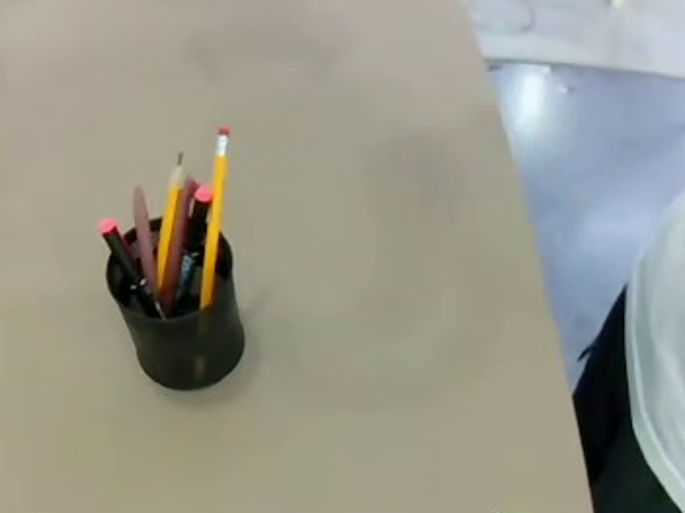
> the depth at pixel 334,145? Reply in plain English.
Pixel 334,145 appears at a camera distance of 64.8 centimeters.
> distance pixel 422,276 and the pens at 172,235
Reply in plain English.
The real-world distance between pixel 422,276 and the pens at 172,235 is approximately 20.7 centimeters.
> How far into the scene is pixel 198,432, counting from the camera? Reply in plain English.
Pixel 198,432 sits 47.5 centimeters from the camera.
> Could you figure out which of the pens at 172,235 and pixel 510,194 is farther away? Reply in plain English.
Between the pens at 172,235 and pixel 510,194, the object deeper in the scene is pixel 510,194.
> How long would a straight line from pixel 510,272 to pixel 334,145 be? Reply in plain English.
The distance separating pixel 510,272 and pixel 334,145 is roughly 19.9 centimeters.
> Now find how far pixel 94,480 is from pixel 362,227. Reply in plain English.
The distance from pixel 362,227 to pixel 94,480 is 29.4 centimeters.
